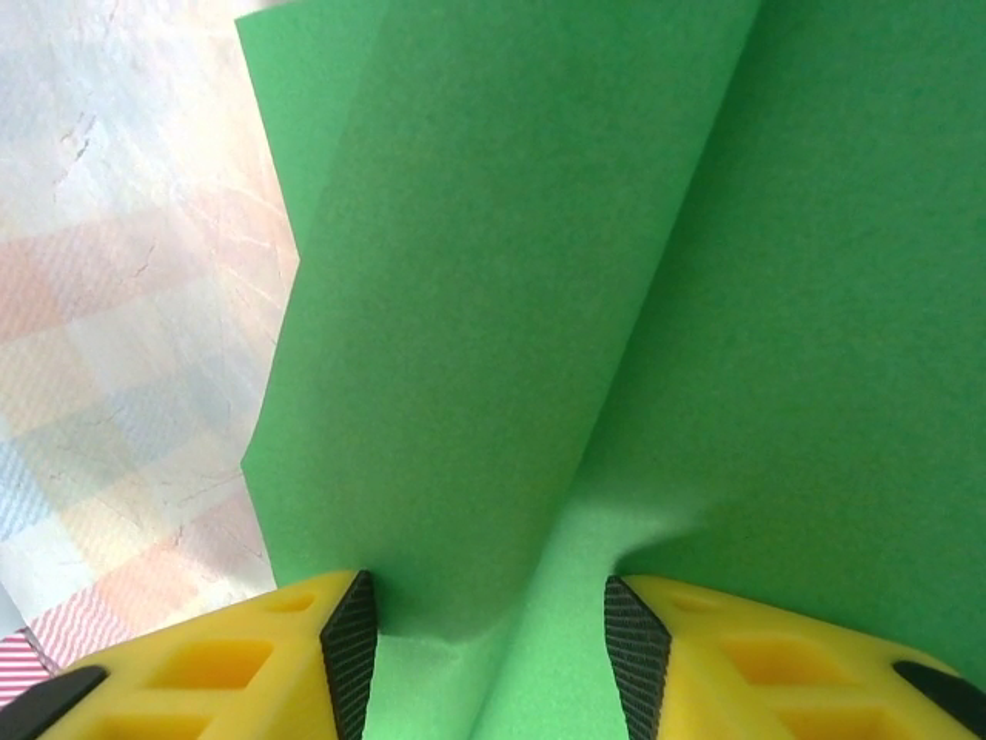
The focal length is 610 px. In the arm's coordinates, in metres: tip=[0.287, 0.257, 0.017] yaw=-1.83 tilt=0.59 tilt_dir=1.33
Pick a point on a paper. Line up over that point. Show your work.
Paper: at (510, 307)
Going straight down, the gripper lands at: (495, 600)
Offset right in the picture: about 0.003 m
Offset up in the picture: about 0.048 m
Picture right, in the arm's axes = (cos(yaw), sin(yaw)) = (cos(-1.83), sin(-1.83)) = (-0.256, -0.967)
Picture up, in the arm's axes = (-sin(yaw), cos(yaw)) = (0.967, -0.256)
Move = offset right * picture right + offset up * picture up = 0.003 * (-0.256, -0.967) + 0.048 * (0.967, -0.256) = (0.046, -0.015) m
Goal = tip + move = (0.287, 0.257) + (0.046, -0.015) = (0.333, 0.242) m
Length of the move = sqrt(0.046^2 + (-0.015)^2) = 0.048 m
Lined up before the move (within 0.02 m)? 0.048 >= 0.02, so no
